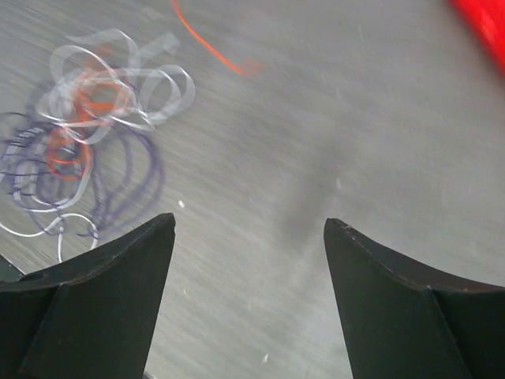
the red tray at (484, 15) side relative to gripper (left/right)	right
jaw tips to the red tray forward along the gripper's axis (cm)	18.7
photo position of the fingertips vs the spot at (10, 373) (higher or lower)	higher
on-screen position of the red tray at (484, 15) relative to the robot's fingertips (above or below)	above
